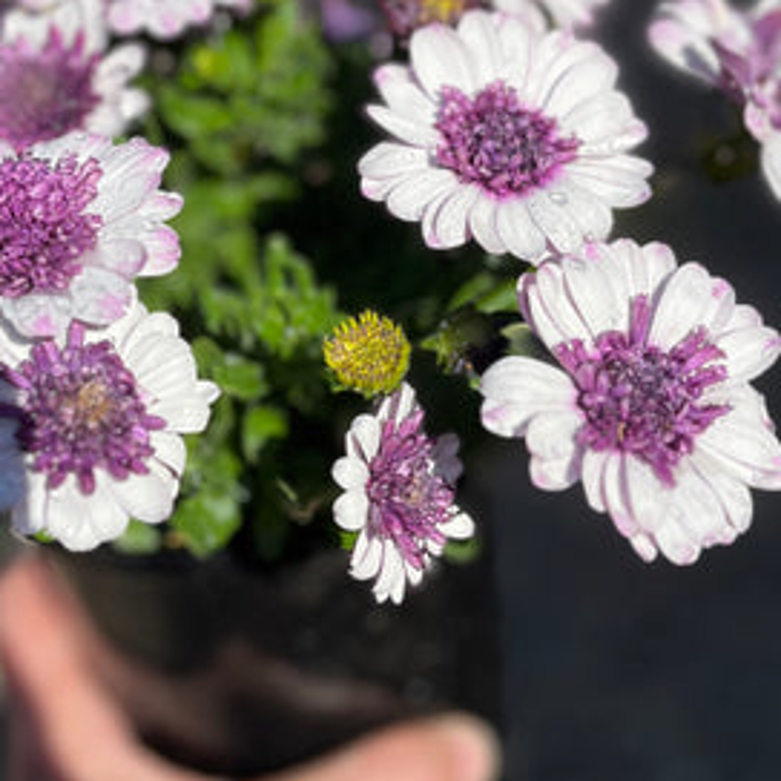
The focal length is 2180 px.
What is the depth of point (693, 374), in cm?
33.4
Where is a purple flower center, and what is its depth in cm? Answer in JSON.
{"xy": [1, 236], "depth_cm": 33.1}
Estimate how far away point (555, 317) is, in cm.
33.1
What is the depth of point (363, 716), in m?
0.490
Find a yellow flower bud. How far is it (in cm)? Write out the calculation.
Position in the image: (368, 354)
Edge pixels: (325, 340), (406, 368)
Size in pixels = sqrt((406 - 325)**2 + (368 - 340)**2) = 86 px
Physical size ~ 1.3 cm
Distance = focal length * physical size / size in pixels = 2180 * 1.3 / 86 = 33.0 cm
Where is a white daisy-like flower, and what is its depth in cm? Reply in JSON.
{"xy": [21, 259], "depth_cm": 33.2}
